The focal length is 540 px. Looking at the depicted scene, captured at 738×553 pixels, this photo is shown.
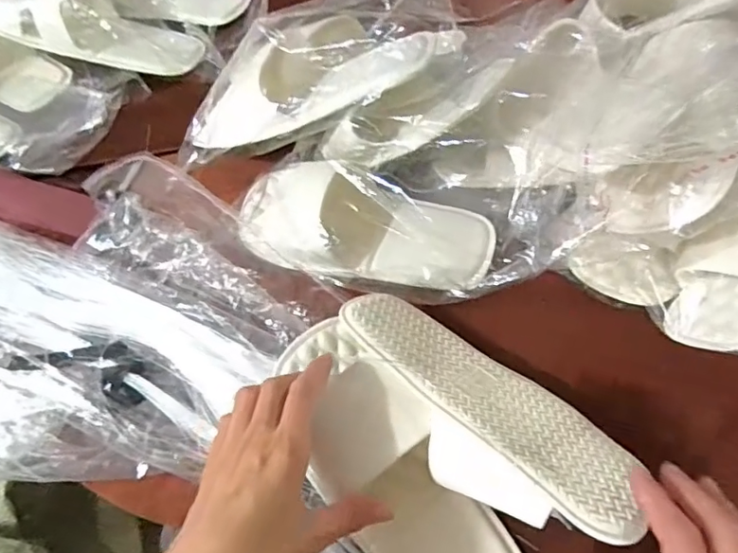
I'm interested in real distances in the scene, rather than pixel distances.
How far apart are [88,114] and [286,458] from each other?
48.5 centimetres

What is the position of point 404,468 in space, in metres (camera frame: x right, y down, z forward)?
(0.025, 0.135, 0.382)

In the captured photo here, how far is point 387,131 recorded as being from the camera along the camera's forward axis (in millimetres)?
481

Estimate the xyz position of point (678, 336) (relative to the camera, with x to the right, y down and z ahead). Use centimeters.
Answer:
(22.1, 4.3, 38.1)

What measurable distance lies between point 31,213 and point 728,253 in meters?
0.64

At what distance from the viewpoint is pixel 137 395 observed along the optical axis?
431 millimetres

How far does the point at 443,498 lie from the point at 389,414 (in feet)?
0.24

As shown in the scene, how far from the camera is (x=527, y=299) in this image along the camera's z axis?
454 millimetres

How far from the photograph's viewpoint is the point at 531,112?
0.42 metres

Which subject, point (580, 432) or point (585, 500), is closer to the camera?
point (585, 500)

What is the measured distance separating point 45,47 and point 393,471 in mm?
632

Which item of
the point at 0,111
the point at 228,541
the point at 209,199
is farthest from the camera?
the point at 0,111

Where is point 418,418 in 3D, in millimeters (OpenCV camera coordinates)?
(31, 90, 346)

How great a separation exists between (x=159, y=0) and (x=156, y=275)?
1.211 ft

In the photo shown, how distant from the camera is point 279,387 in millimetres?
351

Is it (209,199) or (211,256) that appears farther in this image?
(211,256)

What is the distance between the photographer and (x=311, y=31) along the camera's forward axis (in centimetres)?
56.1

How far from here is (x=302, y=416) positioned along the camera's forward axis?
32.8cm

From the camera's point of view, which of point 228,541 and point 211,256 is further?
point 211,256

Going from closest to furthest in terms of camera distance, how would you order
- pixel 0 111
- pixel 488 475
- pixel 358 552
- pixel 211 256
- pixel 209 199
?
1. pixel 488 475
2. pixel 358 552
3. pixel 209 199
4. pixel 211 256
5. pixel 0 111

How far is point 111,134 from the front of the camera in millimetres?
611

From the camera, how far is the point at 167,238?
0.51 metres

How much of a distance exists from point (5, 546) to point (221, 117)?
1.861 ft
